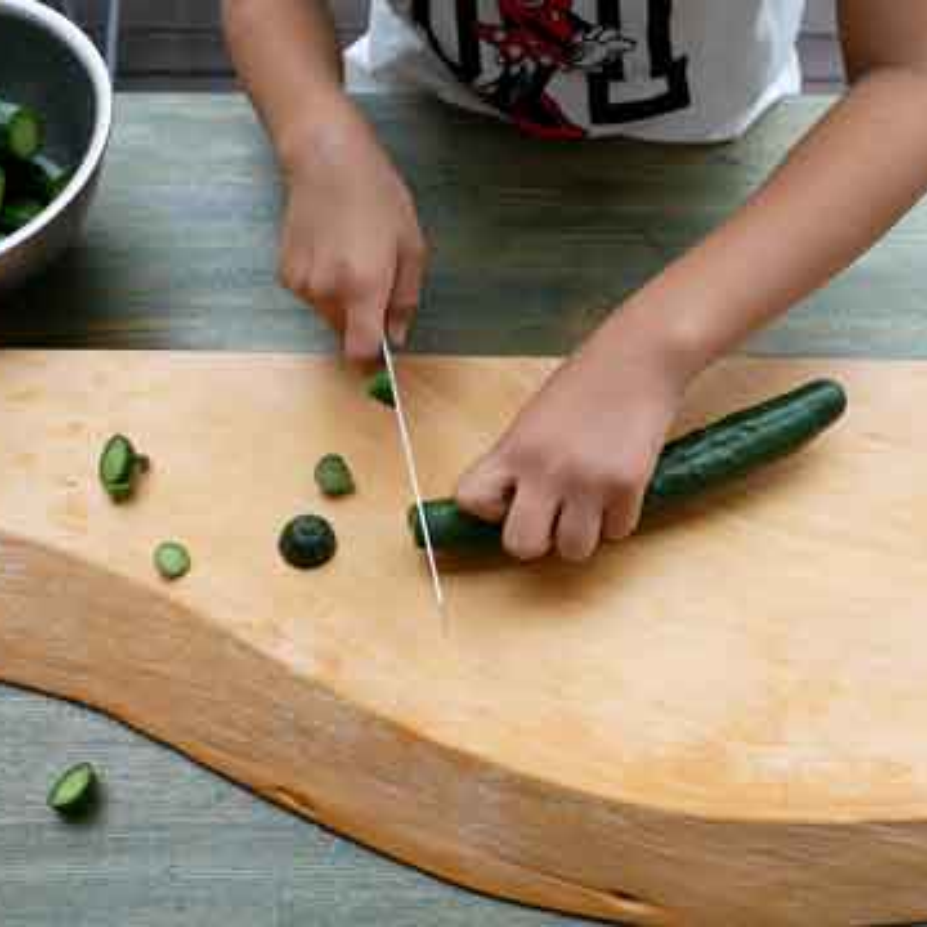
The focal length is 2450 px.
Q: What length does the cucumber located at (x=678, y=459) have? Tell me briefly.
A: Estimated 183 mm.
Q: Estimate how far the knife located at (x=413, y=472) lies from the cucumber located at (x=678, y=459) in the physical scene. Tell me briefly.
A: Roughly 110 mm in a straight line.
